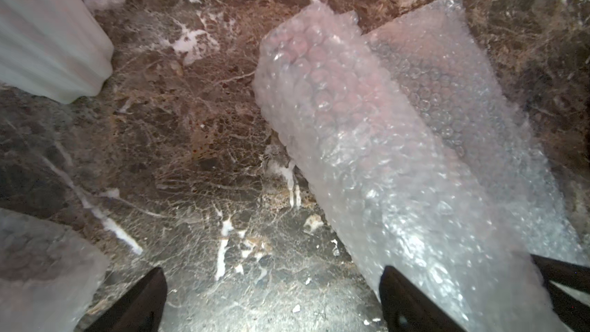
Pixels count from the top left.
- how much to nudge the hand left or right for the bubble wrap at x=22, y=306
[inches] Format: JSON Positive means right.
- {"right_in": -3.8}
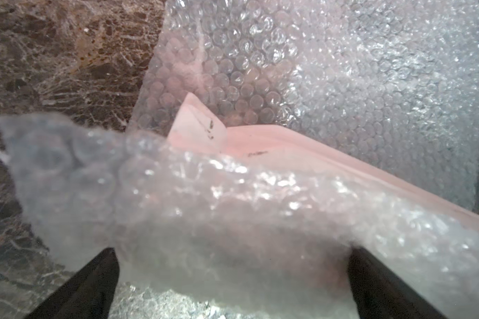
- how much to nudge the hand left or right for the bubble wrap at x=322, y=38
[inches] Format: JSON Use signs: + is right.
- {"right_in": 2.9}
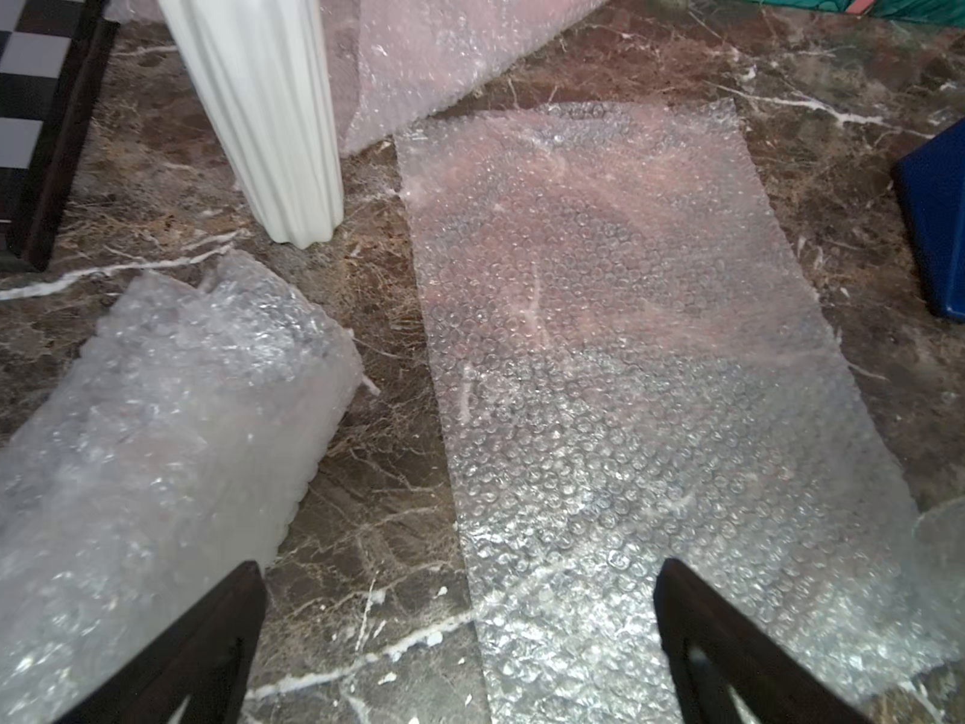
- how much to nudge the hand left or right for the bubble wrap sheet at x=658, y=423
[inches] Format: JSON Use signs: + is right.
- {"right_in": 5.2}
